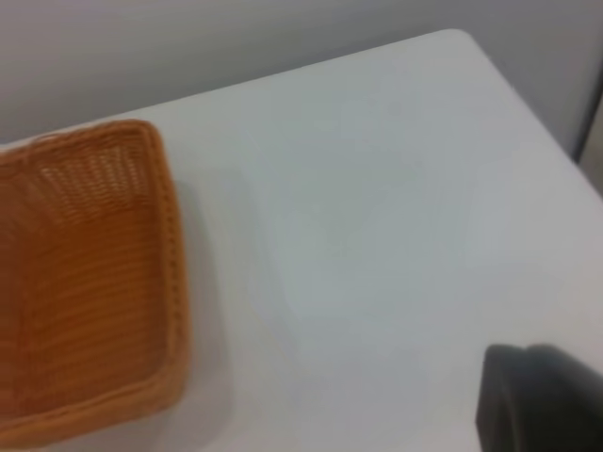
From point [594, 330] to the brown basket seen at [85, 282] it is 403 mm.
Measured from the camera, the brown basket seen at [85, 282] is 495 mm away.
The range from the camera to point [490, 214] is 483 mm.
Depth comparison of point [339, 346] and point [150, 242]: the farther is point [150, 242].
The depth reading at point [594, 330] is 410 mm.
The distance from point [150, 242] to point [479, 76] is 369 mm.
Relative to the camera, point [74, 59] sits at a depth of 665 mm.
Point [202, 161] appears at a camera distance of 569 mm.
